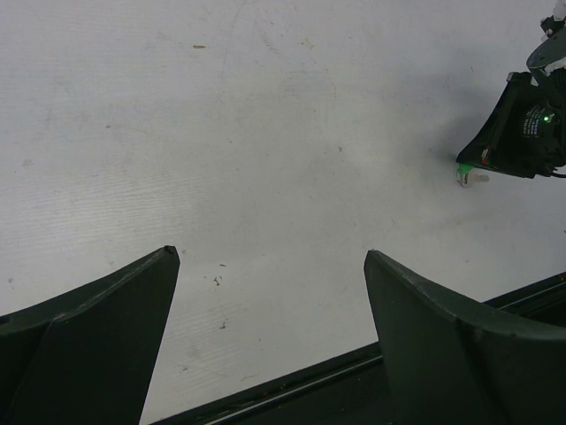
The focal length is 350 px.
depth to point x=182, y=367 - 31.4cm
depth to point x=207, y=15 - 35.5cm
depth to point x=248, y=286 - 34.1cm
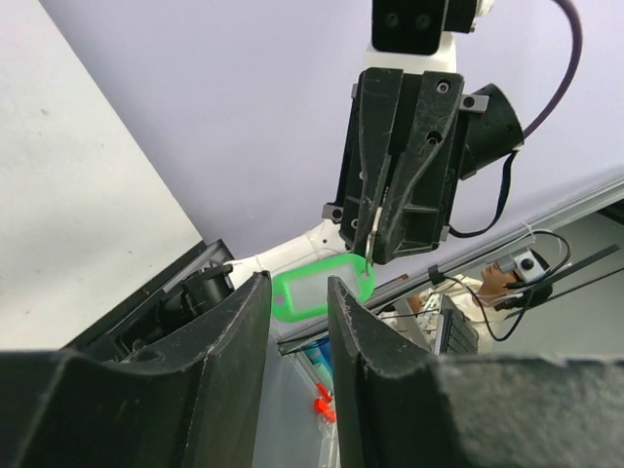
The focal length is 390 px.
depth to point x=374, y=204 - 17.6cm
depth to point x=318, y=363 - 104.8cm
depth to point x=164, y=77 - 76.5cm
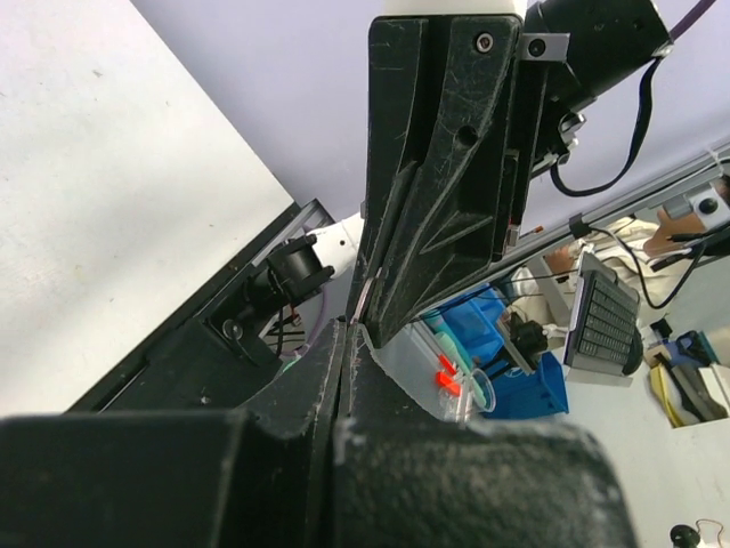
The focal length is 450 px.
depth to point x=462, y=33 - 15.3cm
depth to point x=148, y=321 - 53.0cm
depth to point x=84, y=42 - 62.6cm
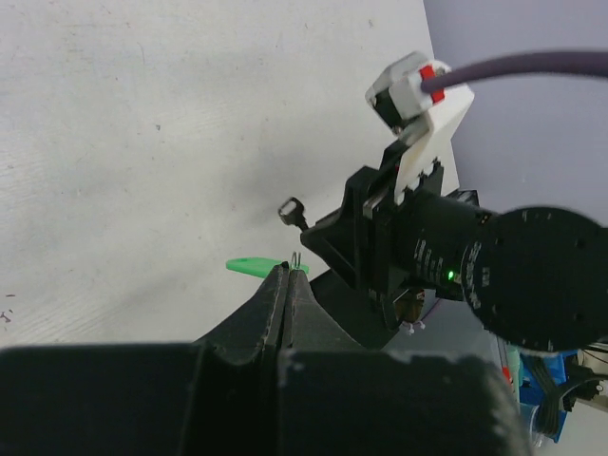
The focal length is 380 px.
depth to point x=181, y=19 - 37.0cm
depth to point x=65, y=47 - 30.3cm
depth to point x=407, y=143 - 20.8cm
